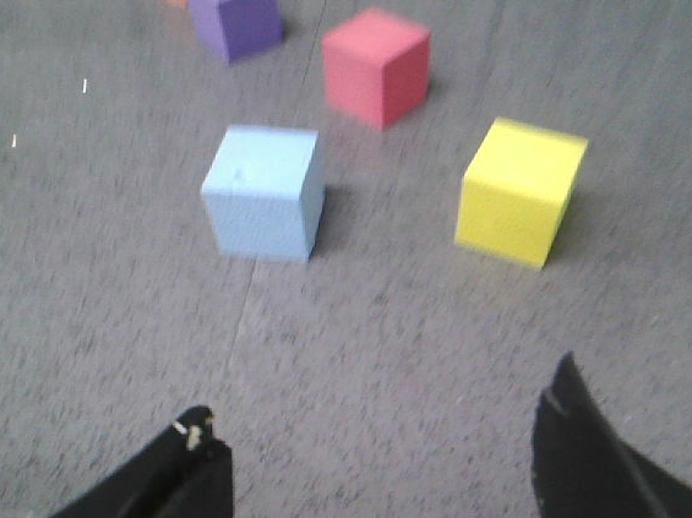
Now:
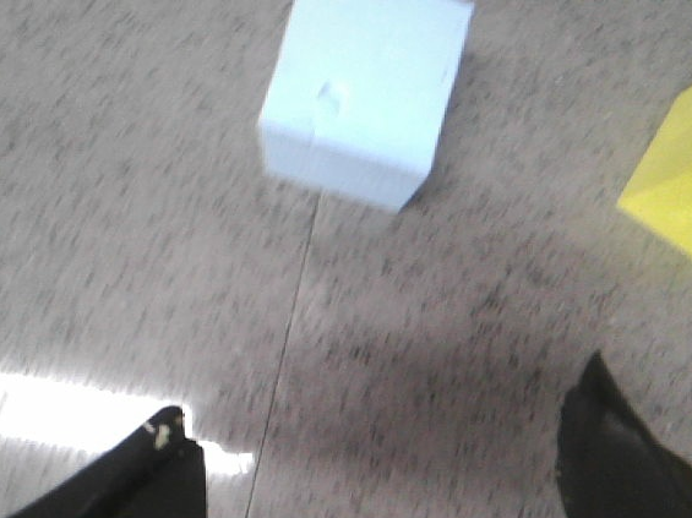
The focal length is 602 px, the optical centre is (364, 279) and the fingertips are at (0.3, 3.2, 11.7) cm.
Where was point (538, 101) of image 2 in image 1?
[392, 201]
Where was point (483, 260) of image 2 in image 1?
[370, 277]
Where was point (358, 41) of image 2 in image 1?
[256, 153]
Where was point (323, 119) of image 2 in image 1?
[238, 186]
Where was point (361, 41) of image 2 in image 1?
[258, 153]
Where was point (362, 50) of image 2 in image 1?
[258, 156]
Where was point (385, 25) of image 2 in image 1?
[270, 145]
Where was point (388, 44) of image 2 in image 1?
[272, 152]
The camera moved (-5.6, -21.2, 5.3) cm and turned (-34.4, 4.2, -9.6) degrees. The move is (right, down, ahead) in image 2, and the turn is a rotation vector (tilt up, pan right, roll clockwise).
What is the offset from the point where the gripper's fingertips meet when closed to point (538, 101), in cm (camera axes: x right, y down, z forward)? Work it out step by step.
In image 1: (392, 201)
Lens distortion: small
Without the rotation = (392, 201) rotated by (34.4, -4.2, 9.6) degrees = (403, -251)
Shift in y = -251 - 101 = -352 px
Pixels from centre = -251 - 279 = -530 px
Depth = (focal length * move down - pixels from centre * move ahead) / shift = (602 * (-21.2) - (-530) * 5.3) / (-352) = (-12762.4 - (-2809)) / (-352) = -9953.4 / (-352) = 28.3 cm
Right of the camera = (x - centre x) * depth / focal length = (538 - 364) * 28.3 / 602 = 8.2 cm
Down from the camera = (y - centre y) * depth / focal length = (101 - 279) * 28.3 / 602 = -8.4 cm
Offset = (right, down, depth) - fingertips = (8.2, -8.4, 28.3) - (0.3, 3.2, 11.7) = (7.9, -11.6, 16.6) cm
Between the fingers? no
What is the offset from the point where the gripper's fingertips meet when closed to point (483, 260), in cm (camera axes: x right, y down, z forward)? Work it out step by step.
In image 1: (370, 277)
Lens distortion: small
Without the rotation = (370, 277) rotated by (34.4, -4.2, 9.6) degrees = (357, -138)
Shift in y = -138 - 260 = -398 px
Pixels from centre = -138 - 279 = -417 px
Depth = (focal length * move down - pixels from centre * move ahead) / shift = (602 * (-21.2) - (-417) * 5.3) / (-398) = (-12762.4 - (-2210.1)) / (-398) = -10552.3 / (-398) = 26.5 cm
Right of the camera = (x - centre x) * depth / focal length = (483 - 364) * 26.5 / 602 = 5.2 cm
Down from the camera = (y - centre y) * depth / focal length = (260 - 279) * 26.5 / 602 = -0.8 cm
Offset = (right, down, depth) - fingertips = (5.2, -0.8, 26.5) - (0.3, 3.2, 11.7) = (4.9, -4.0, 14.8) cm
Between the fingers? no
